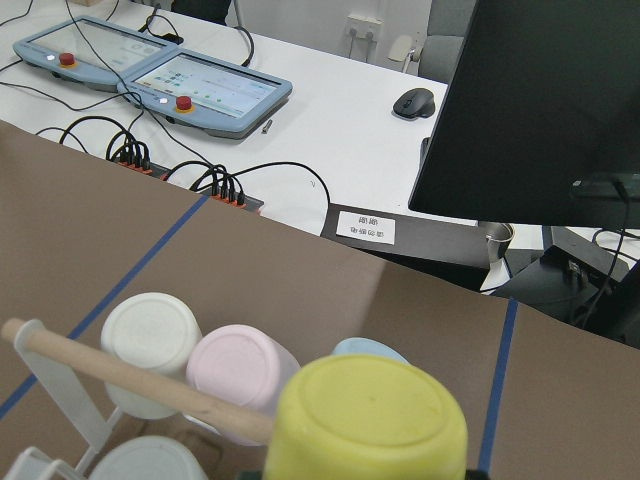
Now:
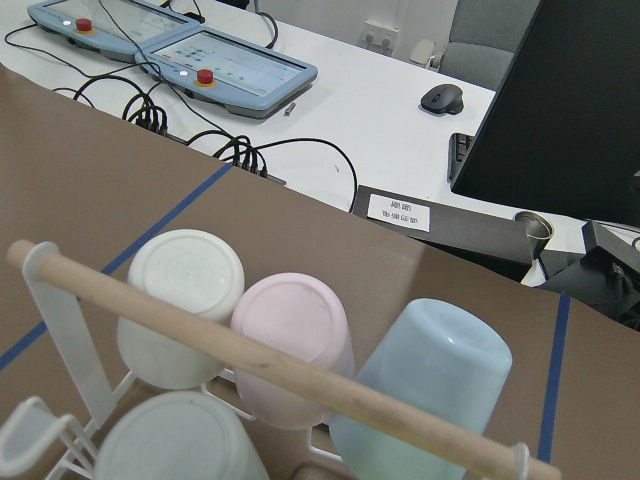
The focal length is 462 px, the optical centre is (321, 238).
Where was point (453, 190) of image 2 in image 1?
[410, 206]
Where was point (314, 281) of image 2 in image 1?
[254, 331]
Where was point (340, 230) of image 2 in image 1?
[307, 253]
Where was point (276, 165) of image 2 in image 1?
[254, 185]
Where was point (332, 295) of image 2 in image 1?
[269, 342]
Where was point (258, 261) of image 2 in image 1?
[230, 292]
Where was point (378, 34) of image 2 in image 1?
[361, 27]
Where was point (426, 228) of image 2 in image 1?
[391, 241]
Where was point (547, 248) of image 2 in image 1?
[511, 247]
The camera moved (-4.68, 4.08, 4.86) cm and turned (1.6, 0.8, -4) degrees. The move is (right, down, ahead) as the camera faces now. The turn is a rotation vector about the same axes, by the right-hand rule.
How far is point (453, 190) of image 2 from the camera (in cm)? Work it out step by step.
In image 1: (410, 206)
Lens distortion: small
With the camera's turn undone = (410, 206) rotated by (-1.6, -0.8, 4) degrees = (405, 225)
Shift in x = 405 - 453 = -48 px
Pixels from centre = 405 - 321 = 84 px
Depth = (focal length * move right - pixels from centre * move ahead) / shift = (462 * (-4.68) - 84 * 4.86) / (-48) = (-2162.16 - 408.24) / (-48) = -2570.4 / (-48) = 53.6 cm
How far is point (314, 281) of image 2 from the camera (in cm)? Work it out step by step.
In image 1: (254, 331)
Lens distortion: small
With the camera's turn undone = (254, 331) rotated by (-1.6, -0.8, 4) degrees = (240, 340)
Shift in x = 240 - 314 = -74 px
Pixels from centre = 240 - 321 = -81 px
Depth = (focal length * move right - pixels from centre * move ahead) / shift = (462 * (-4.68) - (-81) * 4.86) / (-74) = (-2162.16 - (-393.66)) / (-74) = -1768.5 / (-74) = 23.9 cm
